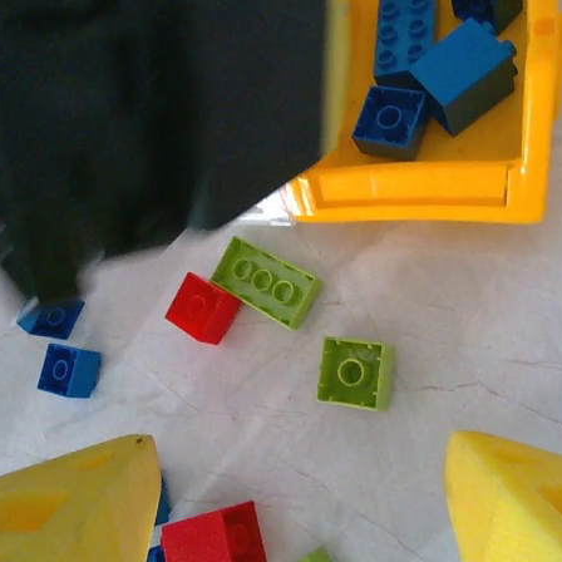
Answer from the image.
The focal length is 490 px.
Along where the gripper points, the separation between its tips and the long green brick at pixel (260, 277) is 18.9 centimeters.
In this image, the long green brick at pixel (260, 277) sits on the gripper's left.
